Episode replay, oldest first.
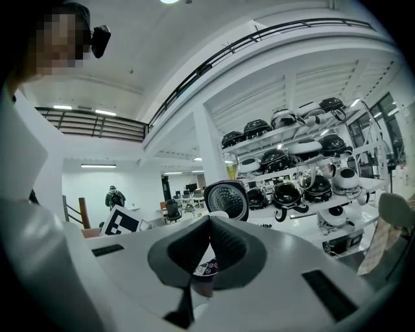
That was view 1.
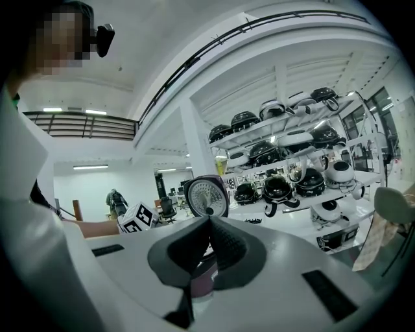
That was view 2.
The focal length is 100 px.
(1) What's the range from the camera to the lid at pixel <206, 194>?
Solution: The camera is 0.52 metres from the lid at pixel <206, 194>.
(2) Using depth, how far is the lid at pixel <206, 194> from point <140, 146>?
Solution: About 2.81 metres, straight-line.
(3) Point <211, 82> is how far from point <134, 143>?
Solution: Just about 2.77 metres.
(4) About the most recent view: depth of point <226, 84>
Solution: 1.13 metres, roughly.
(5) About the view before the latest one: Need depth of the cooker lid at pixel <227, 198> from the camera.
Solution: Estimated at 0.54 metres.
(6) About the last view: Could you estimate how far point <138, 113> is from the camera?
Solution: The camera is 3.57 metres from point <138, 113>.
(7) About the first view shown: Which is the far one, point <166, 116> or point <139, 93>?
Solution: Point <139, 93> is more distant.
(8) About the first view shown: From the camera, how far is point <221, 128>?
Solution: 2.73 metres from the camera.
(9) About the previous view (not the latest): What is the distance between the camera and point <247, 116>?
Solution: 2.27 metres from the camera.
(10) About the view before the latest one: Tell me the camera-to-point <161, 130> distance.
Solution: 2.09 metres, roughly.
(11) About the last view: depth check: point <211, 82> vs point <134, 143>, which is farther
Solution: Point <134, 143> is the farther one.
